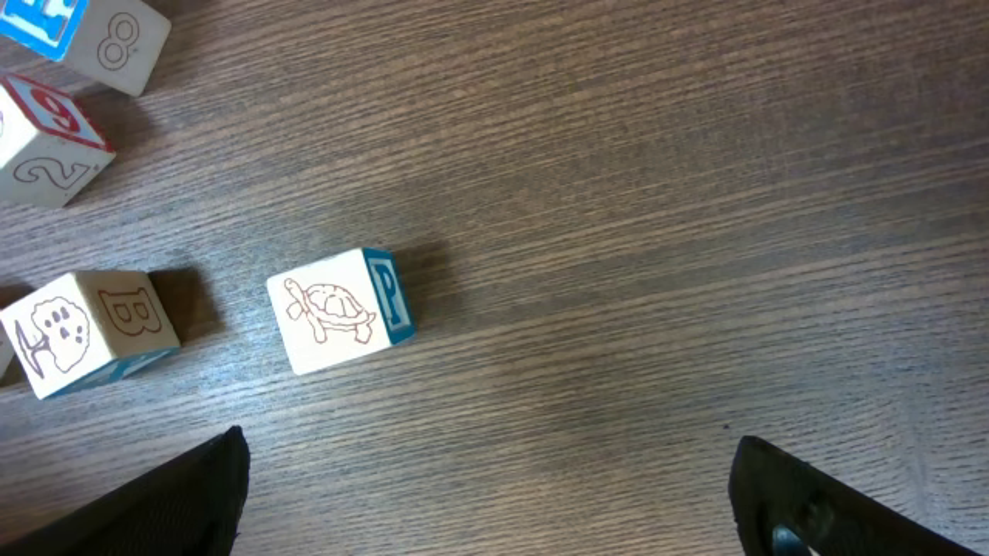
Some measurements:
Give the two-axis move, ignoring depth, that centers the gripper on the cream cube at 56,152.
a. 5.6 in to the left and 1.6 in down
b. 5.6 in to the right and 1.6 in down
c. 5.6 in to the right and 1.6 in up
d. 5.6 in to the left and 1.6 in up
d
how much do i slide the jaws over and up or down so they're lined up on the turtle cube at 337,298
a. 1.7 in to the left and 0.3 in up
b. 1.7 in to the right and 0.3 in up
a
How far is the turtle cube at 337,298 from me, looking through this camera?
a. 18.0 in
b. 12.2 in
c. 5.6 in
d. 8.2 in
c
